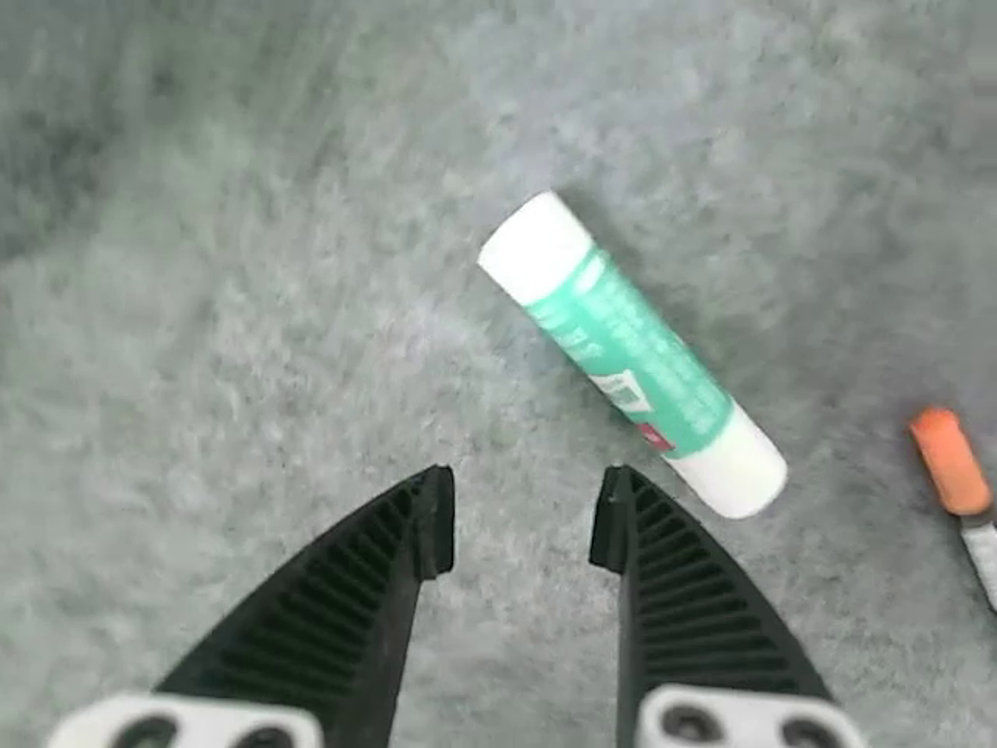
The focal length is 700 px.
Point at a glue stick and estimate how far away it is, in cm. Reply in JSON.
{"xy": [631, 356], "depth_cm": 14.5}
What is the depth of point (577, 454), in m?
0.170
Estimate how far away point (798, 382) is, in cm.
16.9
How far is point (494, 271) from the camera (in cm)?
14.5
